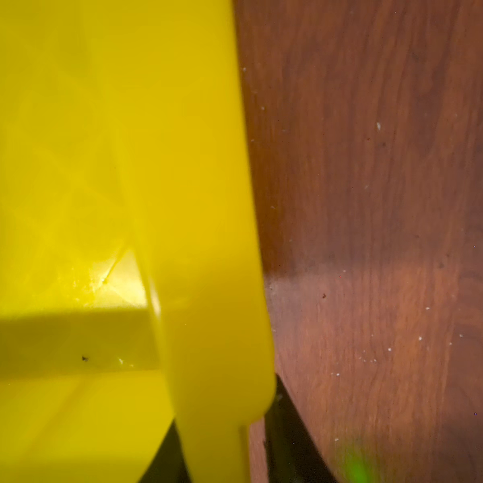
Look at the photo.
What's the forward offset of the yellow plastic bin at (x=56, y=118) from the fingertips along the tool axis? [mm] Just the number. 72
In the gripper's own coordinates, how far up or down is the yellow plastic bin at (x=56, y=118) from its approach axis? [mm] up by 77
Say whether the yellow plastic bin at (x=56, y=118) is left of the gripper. Yep
